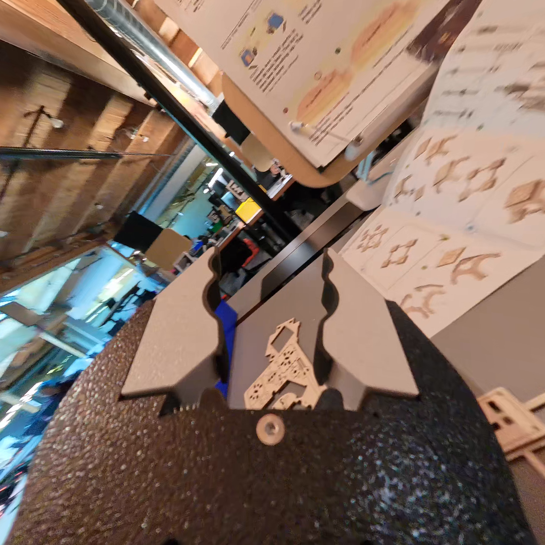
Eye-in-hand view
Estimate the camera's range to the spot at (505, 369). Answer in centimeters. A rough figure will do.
12 cm
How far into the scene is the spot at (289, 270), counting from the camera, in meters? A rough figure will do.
0.45 m
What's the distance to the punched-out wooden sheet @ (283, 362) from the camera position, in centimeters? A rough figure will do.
26 cm
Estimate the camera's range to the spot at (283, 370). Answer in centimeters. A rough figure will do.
25 cm
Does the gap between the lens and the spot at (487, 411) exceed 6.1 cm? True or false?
true
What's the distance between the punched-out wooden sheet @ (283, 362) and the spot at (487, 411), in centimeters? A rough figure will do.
18 cm
